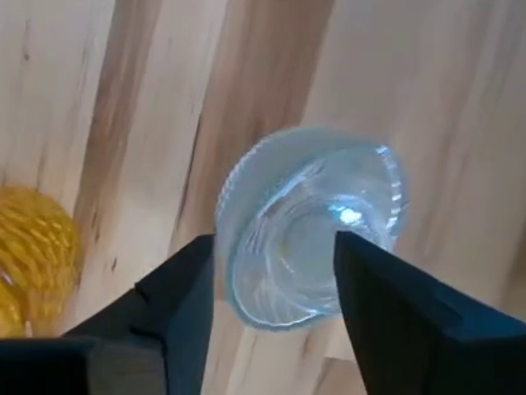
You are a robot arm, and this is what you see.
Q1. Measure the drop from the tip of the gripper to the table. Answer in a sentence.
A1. The tips are 79 millimetres up.

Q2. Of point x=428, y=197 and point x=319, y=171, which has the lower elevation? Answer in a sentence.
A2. It's point x=428, y=197.

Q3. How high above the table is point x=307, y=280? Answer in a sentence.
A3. Its height is 73 millimetres.

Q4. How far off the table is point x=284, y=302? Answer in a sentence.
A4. Its height is 71 millimetres.

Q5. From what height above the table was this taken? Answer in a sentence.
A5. The camera is at 182 millimetres.

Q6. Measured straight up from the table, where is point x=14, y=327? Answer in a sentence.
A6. Its height is 72 millimetres.

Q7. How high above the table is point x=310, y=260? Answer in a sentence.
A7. It's 73 millimetres up.

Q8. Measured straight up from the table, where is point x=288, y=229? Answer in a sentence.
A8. Its height is 71 millimetres.

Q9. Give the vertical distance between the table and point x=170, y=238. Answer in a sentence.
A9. It's 0 millimetres up.

